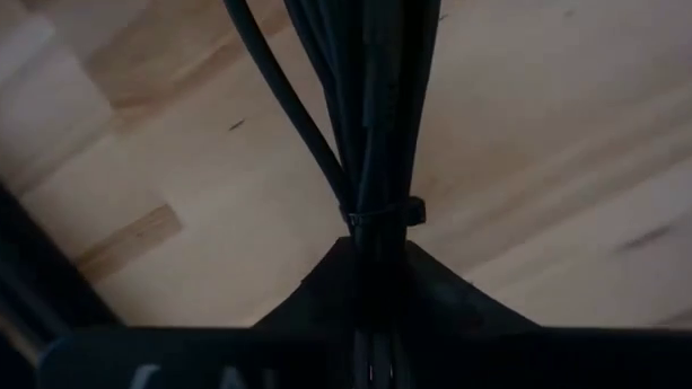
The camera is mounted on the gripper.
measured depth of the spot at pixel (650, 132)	127 mm
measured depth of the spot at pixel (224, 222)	148 mm
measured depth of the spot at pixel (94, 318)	158 mm
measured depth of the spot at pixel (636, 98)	124 mm
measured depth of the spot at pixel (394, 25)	77 mm
